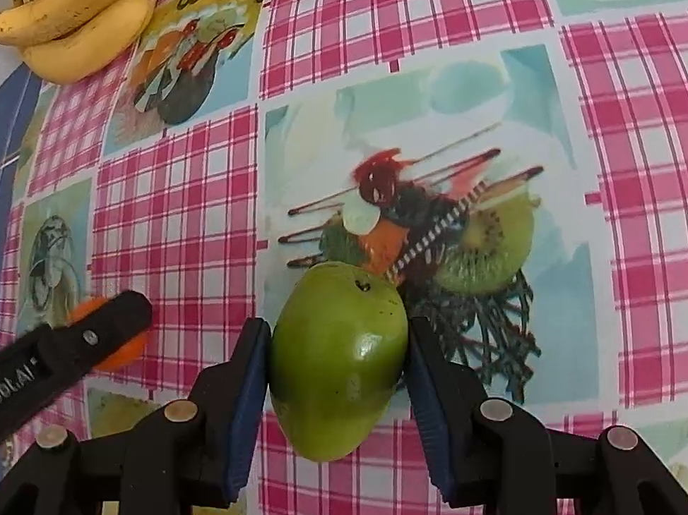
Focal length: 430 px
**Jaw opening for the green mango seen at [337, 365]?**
33 mm

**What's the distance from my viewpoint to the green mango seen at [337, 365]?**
96 mm

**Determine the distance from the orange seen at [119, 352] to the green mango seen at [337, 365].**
113 mm

